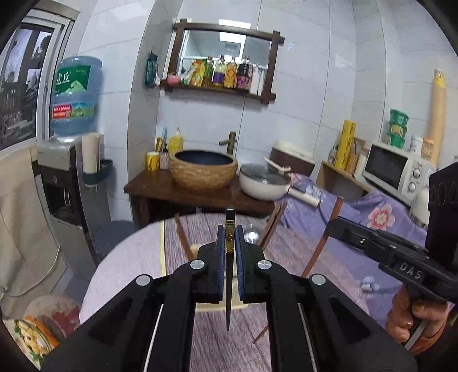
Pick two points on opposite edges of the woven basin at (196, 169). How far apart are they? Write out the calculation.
Real size ~ 34.6 cm
Opposite edges: (170, 170), (236, 170)
Size in pixels = 236 - 170 = 66 px
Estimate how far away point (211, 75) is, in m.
0.962
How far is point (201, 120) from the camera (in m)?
1.138
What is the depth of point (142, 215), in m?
0.888
